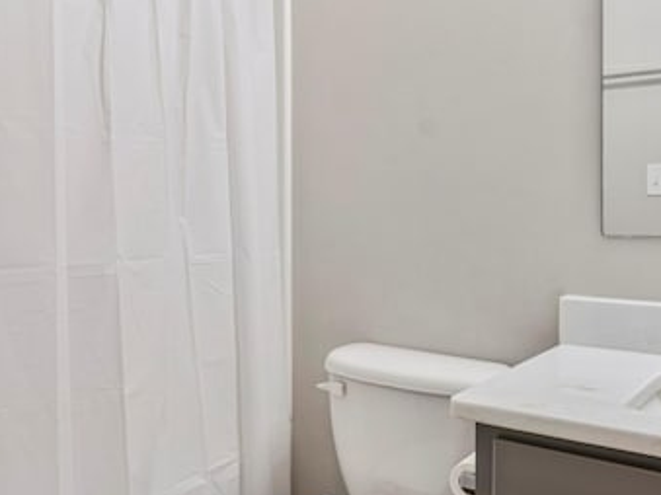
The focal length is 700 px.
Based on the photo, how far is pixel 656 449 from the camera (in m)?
0.86

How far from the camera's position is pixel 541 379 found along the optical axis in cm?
112

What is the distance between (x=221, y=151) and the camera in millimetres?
1630

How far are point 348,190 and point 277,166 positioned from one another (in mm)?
221

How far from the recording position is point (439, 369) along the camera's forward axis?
4.89 ft

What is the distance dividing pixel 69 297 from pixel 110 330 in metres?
0.11

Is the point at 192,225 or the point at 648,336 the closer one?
the point at 648,336

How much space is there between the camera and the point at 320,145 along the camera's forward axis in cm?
182

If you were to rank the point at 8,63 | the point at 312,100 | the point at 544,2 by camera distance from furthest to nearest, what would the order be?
the point at 312,100 → the point at 544,2 → the point at 8,63

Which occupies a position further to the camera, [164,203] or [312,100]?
[312,100]

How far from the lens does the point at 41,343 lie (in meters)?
1.26

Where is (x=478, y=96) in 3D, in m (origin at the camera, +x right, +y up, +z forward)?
(0.33, 0.34, 1.54)

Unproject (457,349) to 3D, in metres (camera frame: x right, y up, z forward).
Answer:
(0.29, -0.23, 1.61)

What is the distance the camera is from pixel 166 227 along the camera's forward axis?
149 centimetres

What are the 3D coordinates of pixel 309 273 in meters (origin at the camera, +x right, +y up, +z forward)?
(-0.06, -0.07, 1.87)

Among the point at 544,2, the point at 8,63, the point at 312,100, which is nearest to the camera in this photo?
the point at 8,63

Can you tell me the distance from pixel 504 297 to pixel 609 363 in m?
0.33

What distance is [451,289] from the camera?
1.61 meters

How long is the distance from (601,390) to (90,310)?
92 centimetres

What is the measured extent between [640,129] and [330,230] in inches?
30.9

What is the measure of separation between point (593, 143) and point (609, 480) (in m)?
0.74

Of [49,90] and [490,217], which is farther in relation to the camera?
[490,217]

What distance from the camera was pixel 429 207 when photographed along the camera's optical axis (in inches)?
64.2
